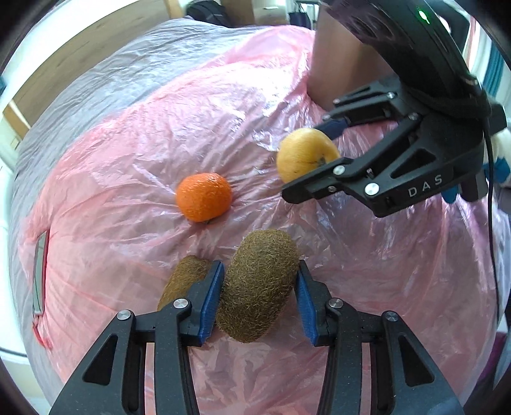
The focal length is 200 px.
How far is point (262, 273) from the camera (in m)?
0.097
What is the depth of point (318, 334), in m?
0.061
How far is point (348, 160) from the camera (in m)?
0.101
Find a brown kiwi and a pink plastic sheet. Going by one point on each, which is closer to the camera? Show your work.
Brown kiwi: pixel (258, 287), depth ≈ 9.4 cm
Pink plastic sheet: pixel (127, 166), depth ≈ 18.6 cm
Compare the depths: 9.4 < 18.6
Answer: brown kiwi
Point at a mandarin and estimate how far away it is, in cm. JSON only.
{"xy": [204, 196], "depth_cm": 14.9}
